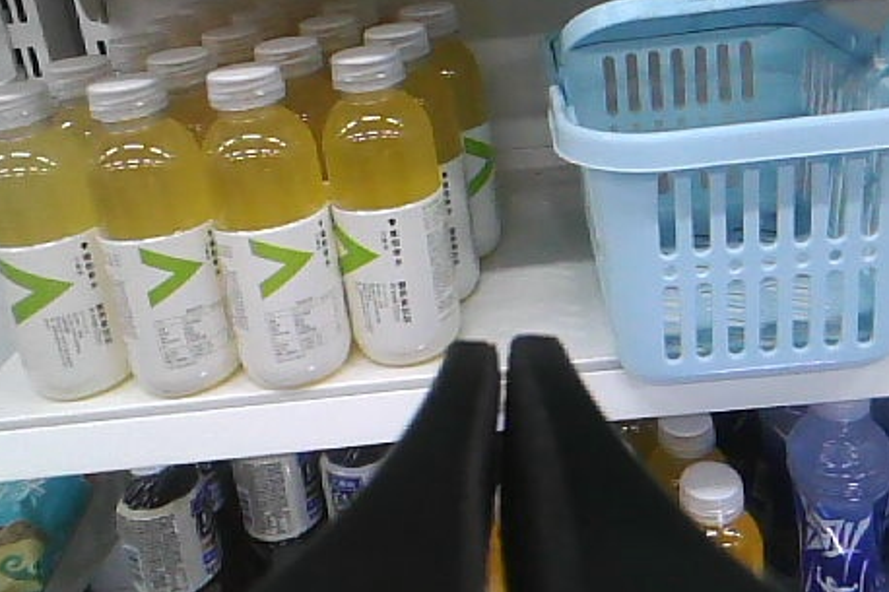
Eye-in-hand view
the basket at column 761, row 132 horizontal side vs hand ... right
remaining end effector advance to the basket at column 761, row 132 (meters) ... 0.312
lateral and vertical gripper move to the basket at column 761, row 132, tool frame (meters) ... right by 0.122, down by 0.078
